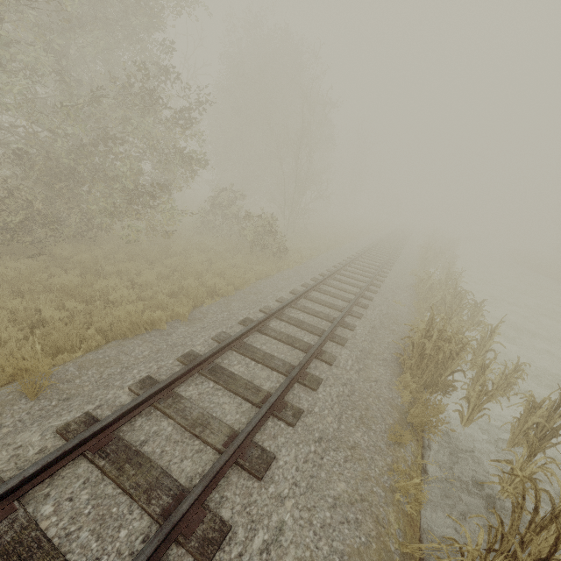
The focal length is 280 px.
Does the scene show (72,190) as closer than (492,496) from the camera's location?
No

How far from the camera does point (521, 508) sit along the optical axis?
10.6 ft

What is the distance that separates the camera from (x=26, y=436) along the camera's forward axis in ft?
11.4

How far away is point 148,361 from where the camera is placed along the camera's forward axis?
5.23 m

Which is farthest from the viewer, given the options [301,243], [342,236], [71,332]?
[342,236]

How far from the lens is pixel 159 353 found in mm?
5559

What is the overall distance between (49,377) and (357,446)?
509cm

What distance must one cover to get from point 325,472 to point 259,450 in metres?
0.99

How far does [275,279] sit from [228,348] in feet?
18.2

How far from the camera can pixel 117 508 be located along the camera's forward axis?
9.73 ft

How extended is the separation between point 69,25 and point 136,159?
4.06 metres

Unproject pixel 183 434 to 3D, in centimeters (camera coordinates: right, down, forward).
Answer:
(-135, 214, 391)

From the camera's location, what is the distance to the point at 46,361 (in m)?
4.27

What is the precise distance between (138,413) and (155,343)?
6.82ft

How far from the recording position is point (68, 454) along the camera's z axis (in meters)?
3.28

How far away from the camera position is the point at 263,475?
3.53m

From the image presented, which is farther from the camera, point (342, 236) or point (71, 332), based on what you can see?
point (342, 236)

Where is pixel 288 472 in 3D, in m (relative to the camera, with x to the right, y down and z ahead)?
(0.11, 2.54, 3.70)

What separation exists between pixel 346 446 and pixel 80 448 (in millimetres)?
3648

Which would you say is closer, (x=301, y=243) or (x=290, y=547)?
(x=290, y=547)

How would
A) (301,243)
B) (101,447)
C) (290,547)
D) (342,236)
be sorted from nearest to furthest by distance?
(290,547)
(101,447)
(301,243)
(342,236)

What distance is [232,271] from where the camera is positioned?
11.0m
